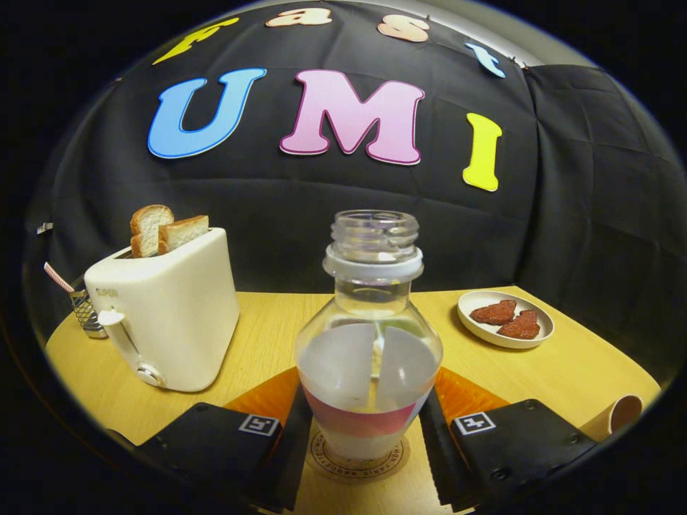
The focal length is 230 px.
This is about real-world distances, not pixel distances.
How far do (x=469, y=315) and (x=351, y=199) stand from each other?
0.383 metres

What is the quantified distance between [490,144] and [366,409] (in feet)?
2.808

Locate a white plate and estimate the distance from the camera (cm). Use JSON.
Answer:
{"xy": [504, 318], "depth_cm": 32.9}

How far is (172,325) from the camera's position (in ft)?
0.507

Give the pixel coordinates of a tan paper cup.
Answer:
(613, 417)

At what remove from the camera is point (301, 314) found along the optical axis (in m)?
0.386

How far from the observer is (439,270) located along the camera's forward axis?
654mm

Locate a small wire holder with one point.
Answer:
(84,311)

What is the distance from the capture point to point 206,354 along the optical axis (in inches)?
7.84

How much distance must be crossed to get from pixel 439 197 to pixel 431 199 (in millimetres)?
29

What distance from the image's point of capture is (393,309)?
0.276ft

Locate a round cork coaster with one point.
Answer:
(355, 466)

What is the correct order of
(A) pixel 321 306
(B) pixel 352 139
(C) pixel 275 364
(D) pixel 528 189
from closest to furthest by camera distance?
1. (C) pixel 275 364
2. (A) pixel 321 306
3. (B) pixel 352 139
4. (D) pixel 528 189

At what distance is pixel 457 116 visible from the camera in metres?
0.524

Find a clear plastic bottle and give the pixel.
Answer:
[371,343]

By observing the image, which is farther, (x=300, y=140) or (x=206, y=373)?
(x=300, y=140)

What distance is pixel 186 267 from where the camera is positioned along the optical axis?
189mm

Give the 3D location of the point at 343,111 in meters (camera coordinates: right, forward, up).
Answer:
(-0.011, 0.460, 0.404)

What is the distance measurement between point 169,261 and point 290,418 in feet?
0.555

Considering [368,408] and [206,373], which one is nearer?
[368,408]

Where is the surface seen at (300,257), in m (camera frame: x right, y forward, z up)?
(-0.100, 0.542, 0.001)

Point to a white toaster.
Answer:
(166, 315)

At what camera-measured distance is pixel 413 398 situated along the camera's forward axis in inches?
2.99
